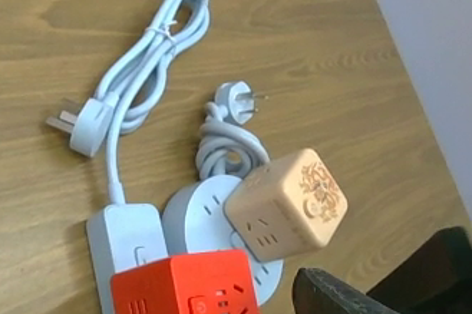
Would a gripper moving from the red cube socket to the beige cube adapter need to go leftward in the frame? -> no
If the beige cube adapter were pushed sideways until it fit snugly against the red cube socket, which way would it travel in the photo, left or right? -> left
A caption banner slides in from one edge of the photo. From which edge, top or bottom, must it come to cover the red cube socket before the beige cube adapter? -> bottom
